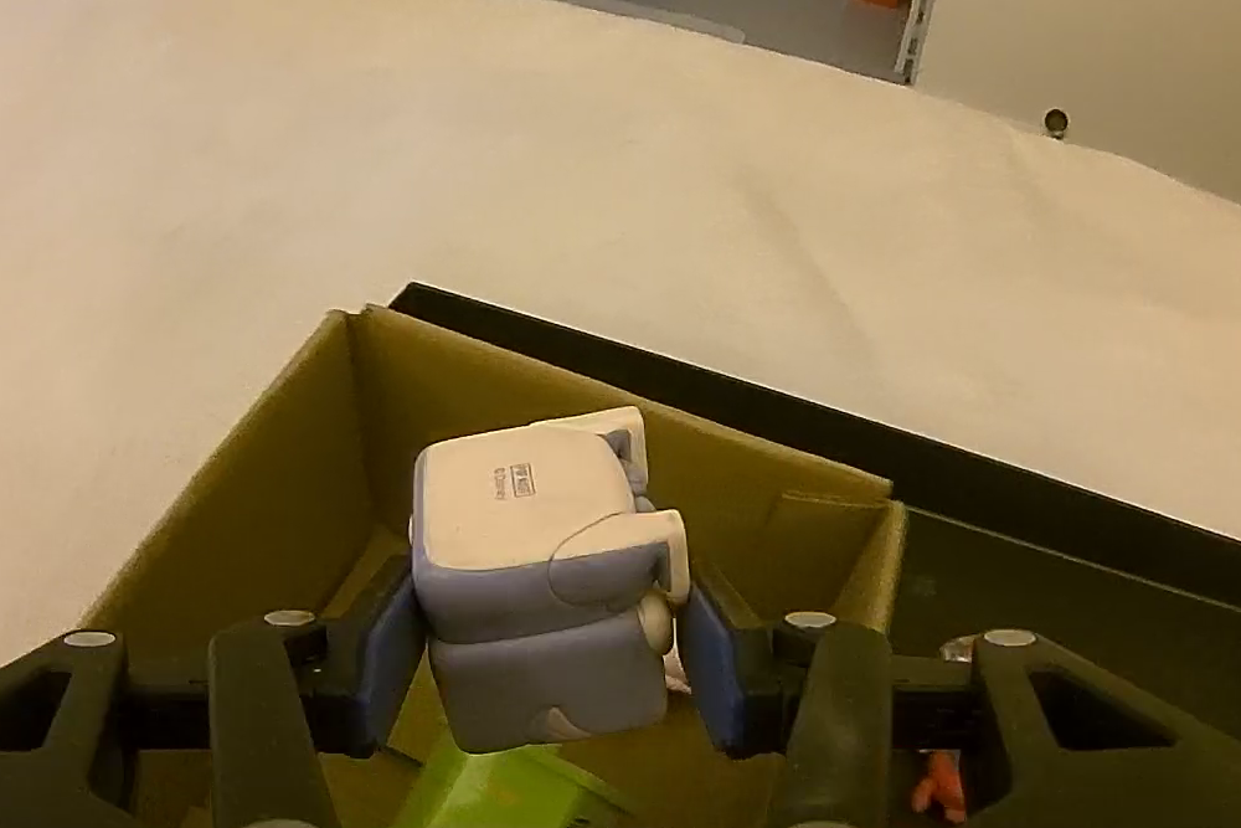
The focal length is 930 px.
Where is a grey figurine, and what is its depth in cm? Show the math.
Position in the image: (547, 586)
Opposite edges: (419, 606), (689, 556)
Size in pixels = sqrt((689 - 419)^2 + (606 - 556)^2) = 275 px
True size: about 3.6 cm
Depth = focal length * true size / size in pixels = 930 * 3.6 / 275 = 12.2 cm
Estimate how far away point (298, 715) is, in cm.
7.4
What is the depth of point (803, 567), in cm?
23.4
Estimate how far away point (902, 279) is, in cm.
44.1
